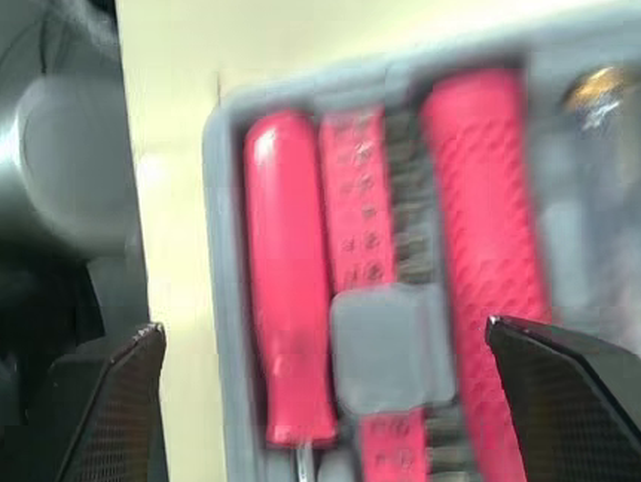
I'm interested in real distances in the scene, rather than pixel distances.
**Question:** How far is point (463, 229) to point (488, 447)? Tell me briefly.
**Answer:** 0.053 m

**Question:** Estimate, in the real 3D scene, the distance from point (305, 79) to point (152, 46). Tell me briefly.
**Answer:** Around 0.070 m, point to point.

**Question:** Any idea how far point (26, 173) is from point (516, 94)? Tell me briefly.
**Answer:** Somewhere around 0.210 m.

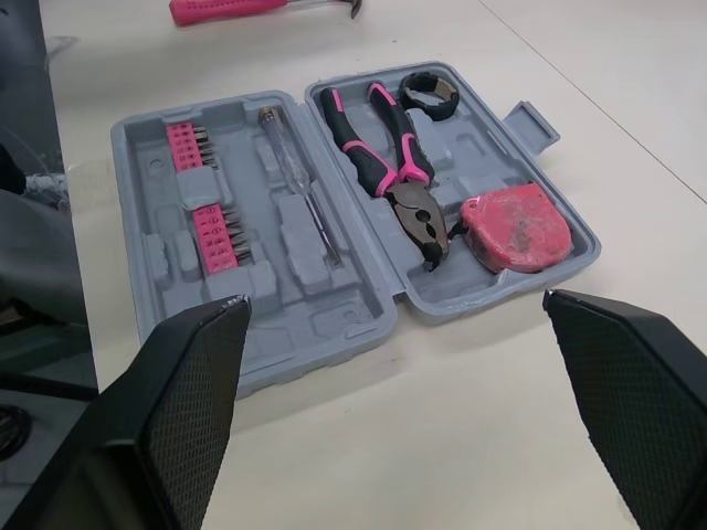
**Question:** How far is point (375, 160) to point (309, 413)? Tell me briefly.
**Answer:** 0.155 m

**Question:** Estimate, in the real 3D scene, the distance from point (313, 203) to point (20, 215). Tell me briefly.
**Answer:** Around 0.259 m, point to point.

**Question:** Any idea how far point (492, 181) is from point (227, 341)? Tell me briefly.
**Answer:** Somewhere around 0.231 m.

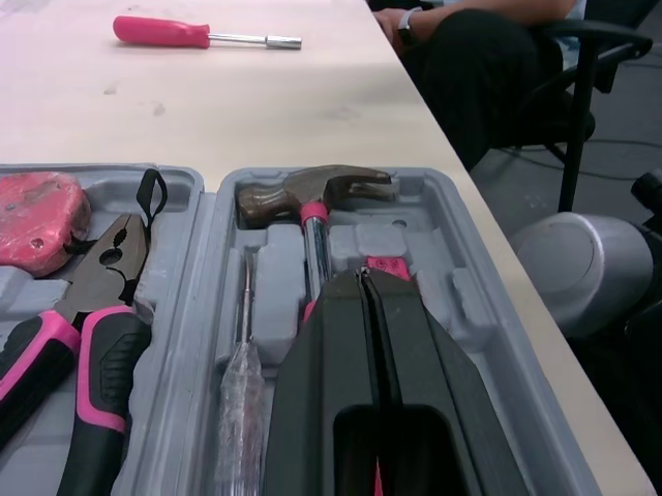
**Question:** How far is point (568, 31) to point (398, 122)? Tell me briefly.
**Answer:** 0.713 m

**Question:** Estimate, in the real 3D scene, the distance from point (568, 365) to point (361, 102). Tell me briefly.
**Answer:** Around 0.241 m, point to point.

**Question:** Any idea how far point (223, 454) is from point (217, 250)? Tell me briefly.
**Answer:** Somewhere around 0.082 m.

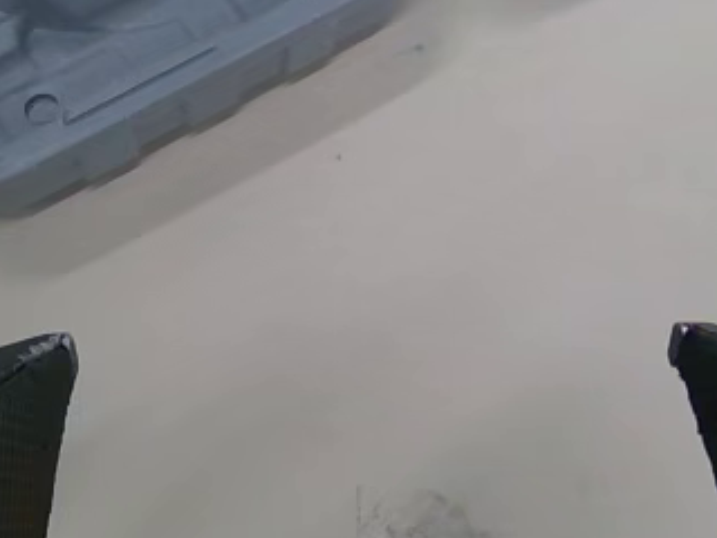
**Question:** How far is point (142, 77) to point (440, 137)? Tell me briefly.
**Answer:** 0.069 m

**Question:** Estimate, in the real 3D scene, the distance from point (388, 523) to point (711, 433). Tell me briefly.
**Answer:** Around 0.089 m, point to point.

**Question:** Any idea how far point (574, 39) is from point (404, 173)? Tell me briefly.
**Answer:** Somewhere around 0.057 m.

